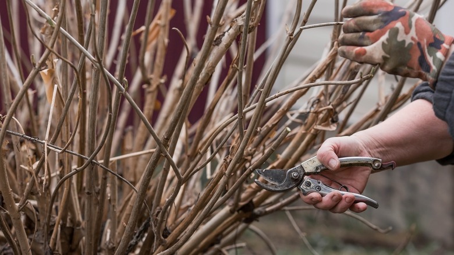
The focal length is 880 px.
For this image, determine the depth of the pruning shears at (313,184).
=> Roughly 132 cm.
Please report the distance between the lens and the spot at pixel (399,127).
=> The depth is 143 cm.
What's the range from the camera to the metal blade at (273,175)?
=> About 133 cm.
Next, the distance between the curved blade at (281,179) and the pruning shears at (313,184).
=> About 5 cm.
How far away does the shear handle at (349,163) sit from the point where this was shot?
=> Somewhere near 132 cm.
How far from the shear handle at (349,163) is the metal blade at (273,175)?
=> Roughly 12 cm.
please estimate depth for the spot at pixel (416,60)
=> The depth is 135 cm.
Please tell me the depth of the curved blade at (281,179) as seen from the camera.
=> About 133 cm from the camera.
